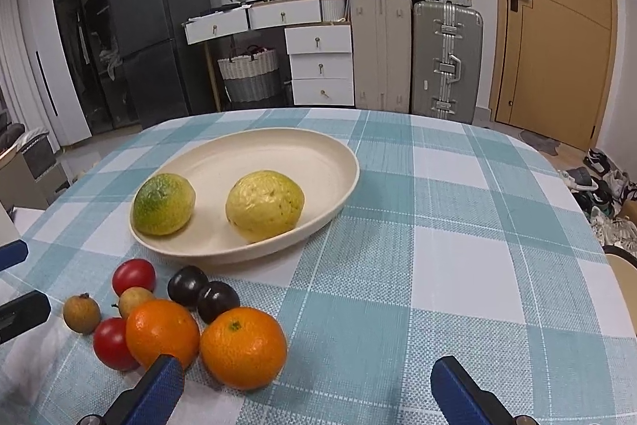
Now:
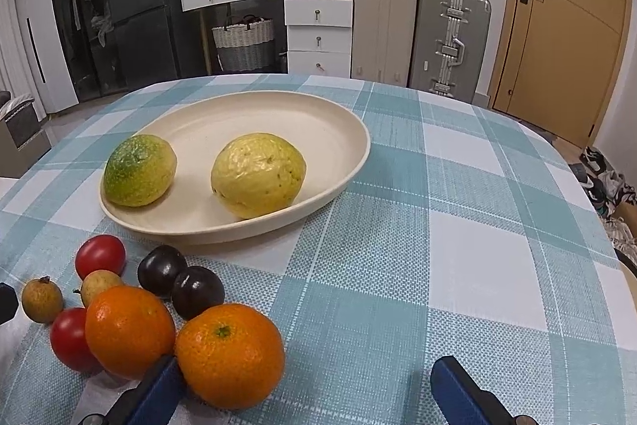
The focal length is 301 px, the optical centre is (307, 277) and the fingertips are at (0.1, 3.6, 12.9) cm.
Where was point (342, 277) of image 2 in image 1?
[336, 287]
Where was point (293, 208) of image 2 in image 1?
[295, 231]
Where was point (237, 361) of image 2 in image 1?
[248, 351]
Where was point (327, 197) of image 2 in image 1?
[322, 220]
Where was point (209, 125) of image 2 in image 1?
[221, 162]
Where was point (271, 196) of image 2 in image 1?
[275, 222]
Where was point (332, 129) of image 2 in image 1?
[327, 161]
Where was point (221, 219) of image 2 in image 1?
[235, 243]
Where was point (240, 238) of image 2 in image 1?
[252, 258]
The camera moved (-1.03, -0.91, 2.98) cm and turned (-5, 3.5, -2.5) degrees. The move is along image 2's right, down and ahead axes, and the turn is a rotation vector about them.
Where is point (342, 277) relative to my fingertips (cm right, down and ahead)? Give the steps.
Same point in image 1: (336, 287)
Lens distortion: small
Corrected for the turn = (336, 287) rotated by (5, -3.5, 2.5) degrees = (318, 262)
Disparity in x = 318 − 342 = -24 px
Pixels from centre = 318 − 307 = 11 px
Depth = (focal length × move right − pixels from centre × move ahead) ÷ disparity = (301 × (-1.03) − 11 × 2.98) ÷ (-24) = (-310.03 − 32.78) ÷ (-24) = -342.81 ÷ (-24) = 14.3 cm
Right of the camera = (x − centre x) × depth ÷ focal length = (342 − 307) × 14.3 ÷ 301 = 1.7 cm
Down from the camera = (y − centre y) × depth ÷ focal length = (277 − 277) × 14.3 ÷ 301 = 0.0 cm
From the fingertips = (right, down, depth) − fingertips = (1.7, 0.0, 14.3) − (0.1, 3.6, 12.9) = (1.6, -3.6, 1.4) cm
Between the fingers? no
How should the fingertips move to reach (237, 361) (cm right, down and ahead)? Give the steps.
Same point in image 1: (248, 351)
Lens distortion: small
Corrected for the turn = (248, 351) rotated by (5, -3.5, 2.5) degrees = (227, 321)
Disparity in y = 321 − 361 = -40 px
Pixels from centre = 321 − 277 = 44 px
Depth = (focal length × move down − pixels from centre × move ahead) ÷ disparity = (301 × (-0.91) − 44 × 2.98) ÷ (-40) = (-273.91 − 131.12) ÷ (-40) = -405.03 ÷ (-40) = 10.1 cm
Right of the camera ≈ -2.5 cm
Down from the camera ≈ 3.0 cm
From the fingertips = (right, down, depth) − fingertips = (-2.5, 3.0, 10.1) − (0.1, 3.6, 12.9) = (-2.6, -0.6, -2.8) cm
Between the fingers? maybe
